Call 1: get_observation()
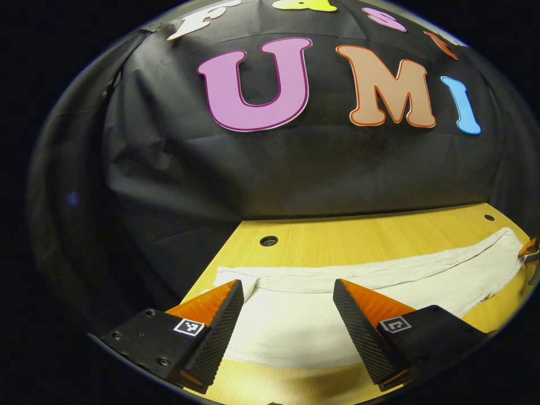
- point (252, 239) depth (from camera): 47.7 centimetres
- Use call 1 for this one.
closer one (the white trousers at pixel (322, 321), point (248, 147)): the white trousers at pixel (322, 321)
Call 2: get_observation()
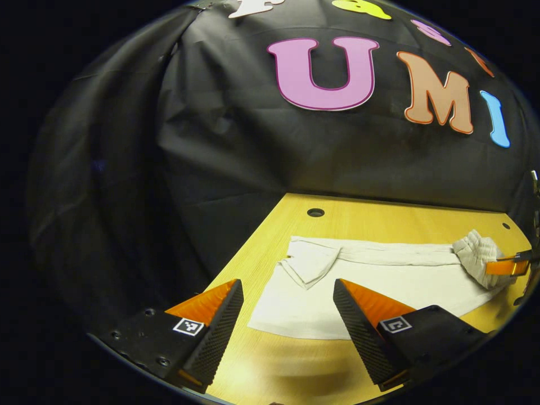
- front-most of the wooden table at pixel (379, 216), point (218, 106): point (218, 106)
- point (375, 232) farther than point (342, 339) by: 23.7 centimetres
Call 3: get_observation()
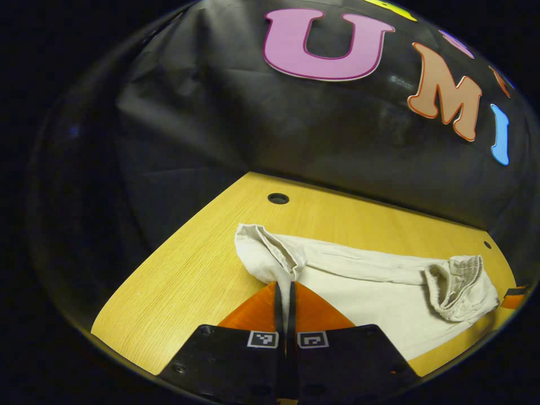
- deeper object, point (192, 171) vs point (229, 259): point (192, 171)
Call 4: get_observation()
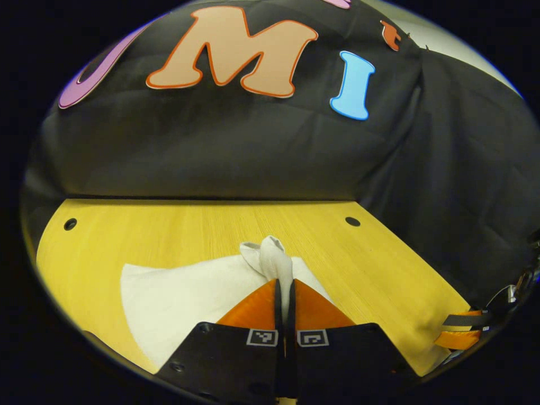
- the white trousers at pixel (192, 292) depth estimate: 19.9 centimetres
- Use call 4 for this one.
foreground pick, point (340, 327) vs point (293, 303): point (340, 327)
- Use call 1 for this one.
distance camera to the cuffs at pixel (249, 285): 29.0 centimetres
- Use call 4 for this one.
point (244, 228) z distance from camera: 41.3 centimetres
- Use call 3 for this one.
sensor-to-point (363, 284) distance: 22.1 centimetres
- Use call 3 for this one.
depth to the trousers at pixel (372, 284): 21.7 centimetres
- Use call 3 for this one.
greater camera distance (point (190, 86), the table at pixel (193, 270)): point (190, 86)
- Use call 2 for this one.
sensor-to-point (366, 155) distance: 39.6 centimetres
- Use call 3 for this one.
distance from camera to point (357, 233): 35.6 centimetres
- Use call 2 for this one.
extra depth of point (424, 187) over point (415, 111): 12.4 centimetres
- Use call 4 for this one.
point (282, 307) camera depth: 9.7 centimetres
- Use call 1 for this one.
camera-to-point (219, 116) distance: 38.4 centimetres
